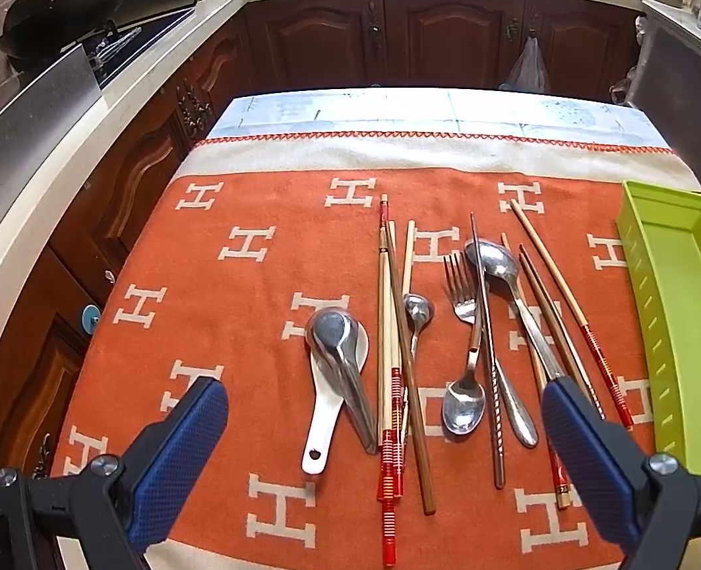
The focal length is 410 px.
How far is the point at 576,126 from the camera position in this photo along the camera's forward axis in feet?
1.523

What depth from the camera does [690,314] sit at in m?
0.273

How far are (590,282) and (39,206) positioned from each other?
54.0 centimetres

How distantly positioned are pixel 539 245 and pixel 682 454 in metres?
0.221

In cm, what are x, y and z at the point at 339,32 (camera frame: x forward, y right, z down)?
(89.5, -3.9, -63.8)

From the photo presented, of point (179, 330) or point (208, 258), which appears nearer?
point (179, 330)

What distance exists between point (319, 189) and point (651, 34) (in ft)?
3.433

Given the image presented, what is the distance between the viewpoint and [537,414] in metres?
0.254

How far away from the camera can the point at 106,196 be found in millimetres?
460

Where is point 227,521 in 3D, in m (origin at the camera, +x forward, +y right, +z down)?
(0.233, -0.085, 0.159)

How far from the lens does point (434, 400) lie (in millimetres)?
272

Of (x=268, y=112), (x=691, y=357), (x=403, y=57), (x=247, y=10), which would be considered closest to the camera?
(x=691, y=357)

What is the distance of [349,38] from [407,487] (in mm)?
1012

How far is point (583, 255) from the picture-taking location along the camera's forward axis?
0.330 metres

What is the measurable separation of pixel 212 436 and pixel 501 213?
346 millimetres

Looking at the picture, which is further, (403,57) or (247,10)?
(403,57)

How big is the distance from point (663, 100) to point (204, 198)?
1079 millimetres

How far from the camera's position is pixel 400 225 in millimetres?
374

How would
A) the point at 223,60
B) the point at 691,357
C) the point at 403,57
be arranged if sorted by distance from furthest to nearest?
the point at 403,57, the point at 223,60, the point at 691,357

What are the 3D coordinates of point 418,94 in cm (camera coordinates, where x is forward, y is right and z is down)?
(53.3, 9.4, -27.2)

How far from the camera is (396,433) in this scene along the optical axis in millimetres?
252

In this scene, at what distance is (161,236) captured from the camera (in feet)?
1.318

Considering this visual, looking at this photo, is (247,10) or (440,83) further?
(440,83)
